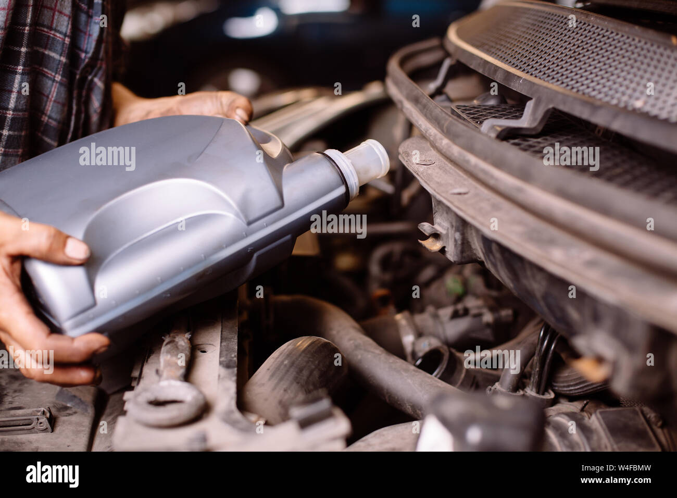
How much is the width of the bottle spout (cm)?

4.5

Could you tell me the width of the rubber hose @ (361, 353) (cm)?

4.1

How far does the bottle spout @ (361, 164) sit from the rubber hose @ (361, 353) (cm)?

19.9

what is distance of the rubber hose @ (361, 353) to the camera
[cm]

77.1

